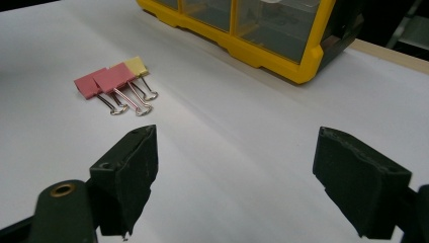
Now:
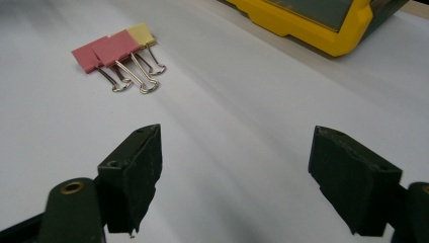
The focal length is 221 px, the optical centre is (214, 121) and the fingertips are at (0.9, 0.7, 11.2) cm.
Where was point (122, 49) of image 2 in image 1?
[119, 78]
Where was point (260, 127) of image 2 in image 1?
[241, 142]
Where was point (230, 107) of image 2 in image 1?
[214, 127]
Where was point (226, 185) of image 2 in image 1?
[217, 194]
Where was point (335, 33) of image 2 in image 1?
[297, 65]
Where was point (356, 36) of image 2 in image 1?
[313, 68]
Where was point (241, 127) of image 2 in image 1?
[225, 142]
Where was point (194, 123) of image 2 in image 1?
[184, 139]
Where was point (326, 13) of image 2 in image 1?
[290, 49]
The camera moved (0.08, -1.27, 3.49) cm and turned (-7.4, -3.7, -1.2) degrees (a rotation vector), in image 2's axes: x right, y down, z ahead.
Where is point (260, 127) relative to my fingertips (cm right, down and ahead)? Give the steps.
Same point in image 1: (241, 142)
Lens distortion: small
With the camera's turn undone = (241, 142) rotated by (7.4, 3.7, 1.2) degrees = (255, 114)
Disparity in y = 114 - 127 = -13 px
Pixels from centre = 114 - 121 = -7 px
Depth = (focal length * move down - pixels from centre * move ahead) / disparity = (221 * (-1.27) - (-7) * 3.49) / (-13) = (-280.67 - (-24.43)) / (-13) = -256.24 / (-13) = 19.7 cm
Right of the camera = (x - centre x) * depth / focal length = (260 - 214) * 19.7 / 221 = 4.1 cm
Down from the camera = (y - centre y) * depth / focal length = (127 - 121) * 19.7 / 221 = 0.5 cm
Offset = (right, down, depth) - fingertips = (4.1, 0.5, 19.7) - (0.9, 0.7, 11.2) = (3.2, -0.2, 8.5) cm
Would the fingertips close on that exact spot? no
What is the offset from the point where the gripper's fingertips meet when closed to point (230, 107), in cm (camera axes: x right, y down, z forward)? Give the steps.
Same point in image 1: (214, 127)
Lens distortion: small
With the camera's turn undone = (214, 127) rotated by (7.4, 3.7, 1.2) degrees = (229, 99)
Disparity in y = 99 - 107 = -8 px, too small to triangulate
Estimated depth ~ 20.4 cm
Right of the camera = (x - centre x) * depth / focal length = (230 - 214) * 20.4 / 221 = 1.5 cm
Down from the camera = (y - centre y) * depth / focal length = (107 - 121) * 20.4 / 221 = -1.3 cm
Offset = (right, down, depth) - fingertips = (1.5, -1.3, 20.4) - (0.9, 0.7, 11.2) = (0.6, -2.0, 9.2) cm
Would the fingertips close on that exact spot? no
